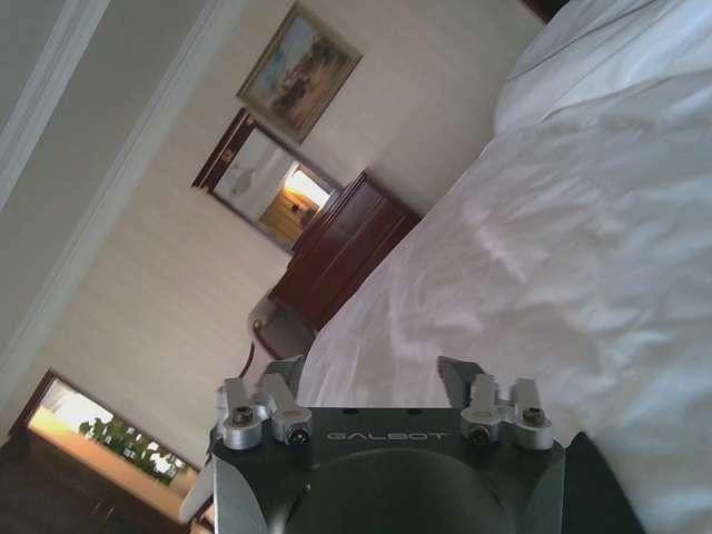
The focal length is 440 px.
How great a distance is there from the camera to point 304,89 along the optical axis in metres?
3.256

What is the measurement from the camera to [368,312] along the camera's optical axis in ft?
3.968

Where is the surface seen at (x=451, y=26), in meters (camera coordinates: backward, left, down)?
(-3.077, -0.706, -1.742)

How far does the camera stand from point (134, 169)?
11.365 feet

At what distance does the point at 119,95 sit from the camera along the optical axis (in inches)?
113.78

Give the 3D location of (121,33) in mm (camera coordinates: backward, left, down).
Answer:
(-2538, 1351, -1395)

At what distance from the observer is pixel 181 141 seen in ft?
11.227

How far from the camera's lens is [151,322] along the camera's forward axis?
3853 mm

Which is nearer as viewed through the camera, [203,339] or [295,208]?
[295,208]

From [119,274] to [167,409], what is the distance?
1.350 meters

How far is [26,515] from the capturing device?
12.610 feet

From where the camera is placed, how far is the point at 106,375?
4.021m

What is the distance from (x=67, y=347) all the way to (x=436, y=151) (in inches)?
145.47

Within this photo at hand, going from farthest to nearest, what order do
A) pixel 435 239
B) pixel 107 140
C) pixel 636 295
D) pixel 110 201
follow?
pixel 110 201
pixel 107 140
pixel 435 239
pixel 636 295

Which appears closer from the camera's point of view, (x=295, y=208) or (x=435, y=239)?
(x=435, y=239)

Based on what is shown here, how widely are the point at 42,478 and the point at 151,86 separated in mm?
3772

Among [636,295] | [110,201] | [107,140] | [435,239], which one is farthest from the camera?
[110,201]

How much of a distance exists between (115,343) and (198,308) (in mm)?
884

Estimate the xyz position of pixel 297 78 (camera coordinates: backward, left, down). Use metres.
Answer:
(-3.236, 0.403, -1.436)

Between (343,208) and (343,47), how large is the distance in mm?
1207

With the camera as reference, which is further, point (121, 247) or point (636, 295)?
point (121, 247)

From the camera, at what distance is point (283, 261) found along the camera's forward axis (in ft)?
11.922

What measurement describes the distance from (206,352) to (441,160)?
259.4 cm
